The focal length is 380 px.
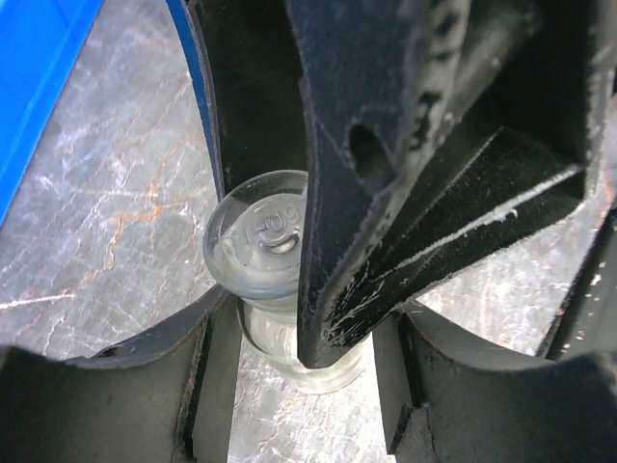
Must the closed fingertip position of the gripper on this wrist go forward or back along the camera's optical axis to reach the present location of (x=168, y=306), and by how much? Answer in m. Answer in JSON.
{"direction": "forward", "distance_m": 0.112}

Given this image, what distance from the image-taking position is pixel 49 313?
24.7cm

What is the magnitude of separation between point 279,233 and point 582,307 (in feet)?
1.10

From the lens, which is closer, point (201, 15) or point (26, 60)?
point (201, 15)

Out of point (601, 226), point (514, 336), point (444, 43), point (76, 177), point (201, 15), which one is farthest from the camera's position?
point (601, 226)

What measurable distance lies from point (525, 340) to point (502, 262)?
0.212 ft

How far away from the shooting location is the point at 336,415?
0.26 meters

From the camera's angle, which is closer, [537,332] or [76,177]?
[76,177]

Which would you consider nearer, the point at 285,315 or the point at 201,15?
the point at 201,15

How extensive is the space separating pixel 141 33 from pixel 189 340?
0.34 m

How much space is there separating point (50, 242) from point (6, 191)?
4.4 cm

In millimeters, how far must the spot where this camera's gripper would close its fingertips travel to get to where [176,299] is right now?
151

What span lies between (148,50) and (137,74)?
1.09 inches

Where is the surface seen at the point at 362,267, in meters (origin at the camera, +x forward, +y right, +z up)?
(0.065, 0.008, -0.006)

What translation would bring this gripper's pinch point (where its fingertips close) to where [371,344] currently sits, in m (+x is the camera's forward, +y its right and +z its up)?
(0.127, 0.044, -0.063)

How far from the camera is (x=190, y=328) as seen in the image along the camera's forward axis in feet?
0.29

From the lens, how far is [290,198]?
0.334 feet

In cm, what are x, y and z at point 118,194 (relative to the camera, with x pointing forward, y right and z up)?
(28.0, -14.6, 2.9)

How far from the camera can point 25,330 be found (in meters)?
0.24

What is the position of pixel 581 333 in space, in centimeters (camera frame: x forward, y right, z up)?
(31.3, 22.4, -8.4)

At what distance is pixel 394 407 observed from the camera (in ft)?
0.36

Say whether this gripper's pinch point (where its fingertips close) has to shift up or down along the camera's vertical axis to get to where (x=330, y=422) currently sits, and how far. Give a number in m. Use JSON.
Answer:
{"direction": "down", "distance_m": 0.110}

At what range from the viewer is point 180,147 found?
302mm

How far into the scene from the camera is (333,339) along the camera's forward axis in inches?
3.55

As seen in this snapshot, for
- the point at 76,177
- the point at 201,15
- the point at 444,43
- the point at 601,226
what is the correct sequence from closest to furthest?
1. the point at 444,43
2. the point at 201,15
3. the point at 76,177
4. the point at 601,226

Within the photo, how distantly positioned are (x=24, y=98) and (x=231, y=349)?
0.26 metres

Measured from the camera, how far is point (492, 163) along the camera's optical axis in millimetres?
68
